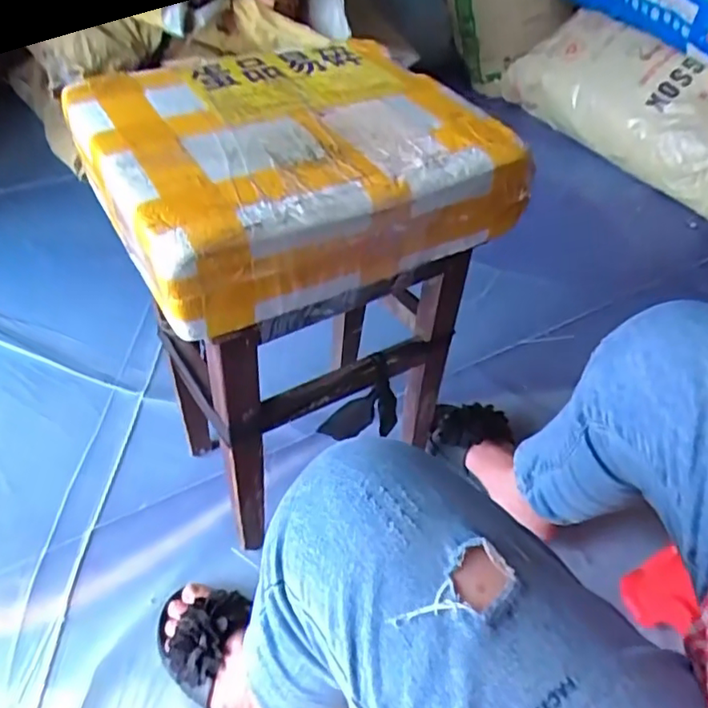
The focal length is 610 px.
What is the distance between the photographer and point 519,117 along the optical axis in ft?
5.449

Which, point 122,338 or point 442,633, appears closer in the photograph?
point 442,633

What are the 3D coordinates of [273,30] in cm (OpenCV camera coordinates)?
(-14.1, -56.4, 105.8)

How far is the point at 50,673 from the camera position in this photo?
26.95 inches

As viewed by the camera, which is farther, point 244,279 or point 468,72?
point 468,72

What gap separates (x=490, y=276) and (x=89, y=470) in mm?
813

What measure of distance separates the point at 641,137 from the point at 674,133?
0.236ft

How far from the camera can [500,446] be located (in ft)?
2.792

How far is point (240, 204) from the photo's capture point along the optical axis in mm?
461

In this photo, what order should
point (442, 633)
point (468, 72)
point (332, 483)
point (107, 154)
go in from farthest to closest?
point (468, 72), point (107, 154), point (332, 483), point (442, 633)

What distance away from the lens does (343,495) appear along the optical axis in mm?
343

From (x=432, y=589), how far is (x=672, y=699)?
5.00 inches

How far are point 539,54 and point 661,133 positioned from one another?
1.599ft

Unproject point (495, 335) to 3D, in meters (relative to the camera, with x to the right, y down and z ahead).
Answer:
(0.301, -0.040, 1.288)

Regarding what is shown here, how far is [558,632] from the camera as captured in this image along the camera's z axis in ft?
0.984

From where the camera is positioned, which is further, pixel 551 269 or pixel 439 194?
pixel 551 269

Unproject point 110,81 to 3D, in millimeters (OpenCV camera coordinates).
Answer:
(-234, -262, 581)

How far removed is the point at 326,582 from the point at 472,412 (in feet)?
1.963

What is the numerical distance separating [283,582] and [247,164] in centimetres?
32.8

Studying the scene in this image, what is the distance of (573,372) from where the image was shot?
106.3cm

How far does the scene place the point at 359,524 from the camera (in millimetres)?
330

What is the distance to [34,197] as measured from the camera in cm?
122.2

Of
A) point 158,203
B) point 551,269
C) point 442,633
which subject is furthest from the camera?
point 551,269
